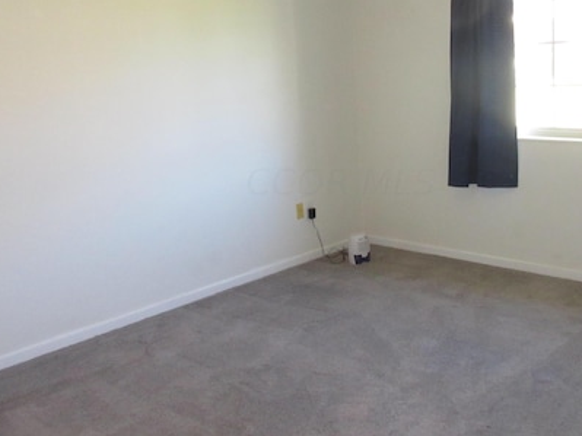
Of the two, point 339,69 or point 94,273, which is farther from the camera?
point 339,69

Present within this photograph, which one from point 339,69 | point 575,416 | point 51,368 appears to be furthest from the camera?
point 339,69

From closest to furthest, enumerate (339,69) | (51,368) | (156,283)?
1. (51,368)
2. (156,283)
3. (339,69)

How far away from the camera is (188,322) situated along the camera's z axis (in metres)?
3.83

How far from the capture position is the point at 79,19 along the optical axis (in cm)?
347

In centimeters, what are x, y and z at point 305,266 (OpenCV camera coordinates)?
(11, 34, 471)

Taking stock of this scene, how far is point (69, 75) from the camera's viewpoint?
3.47 m

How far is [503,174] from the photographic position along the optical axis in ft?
13.6

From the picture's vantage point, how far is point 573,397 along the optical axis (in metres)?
2.68

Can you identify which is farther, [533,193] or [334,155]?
[334,155]

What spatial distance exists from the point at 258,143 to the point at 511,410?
2430mm

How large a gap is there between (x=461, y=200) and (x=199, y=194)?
178 centimetres

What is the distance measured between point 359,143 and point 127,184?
1.95 m

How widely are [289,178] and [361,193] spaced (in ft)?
2.46

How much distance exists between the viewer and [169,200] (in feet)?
13.1

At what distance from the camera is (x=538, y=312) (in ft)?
11.7

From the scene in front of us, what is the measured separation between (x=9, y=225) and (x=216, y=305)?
1267 millimetres

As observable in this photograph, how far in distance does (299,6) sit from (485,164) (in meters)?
1.67

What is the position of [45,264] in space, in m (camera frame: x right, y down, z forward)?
(-1.25, 0.23, 3.51)

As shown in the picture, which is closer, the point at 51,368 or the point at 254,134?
the point at 51,368

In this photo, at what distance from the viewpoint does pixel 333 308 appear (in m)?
3.87

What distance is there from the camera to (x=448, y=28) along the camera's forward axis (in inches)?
169

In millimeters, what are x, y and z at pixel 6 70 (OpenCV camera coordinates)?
(-1360, -710, 3253)
